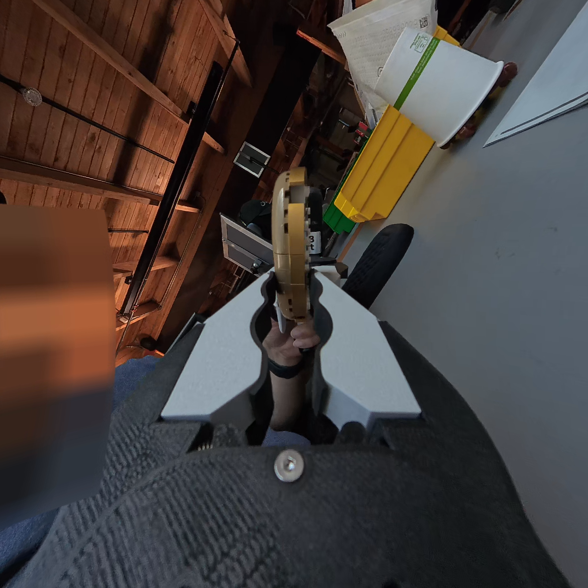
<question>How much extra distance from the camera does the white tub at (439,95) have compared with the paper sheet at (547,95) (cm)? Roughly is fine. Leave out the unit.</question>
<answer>9</answer>
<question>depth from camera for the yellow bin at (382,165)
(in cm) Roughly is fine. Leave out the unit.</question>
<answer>44</answer>
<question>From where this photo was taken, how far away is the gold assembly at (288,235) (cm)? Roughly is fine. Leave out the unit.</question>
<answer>13</answer>
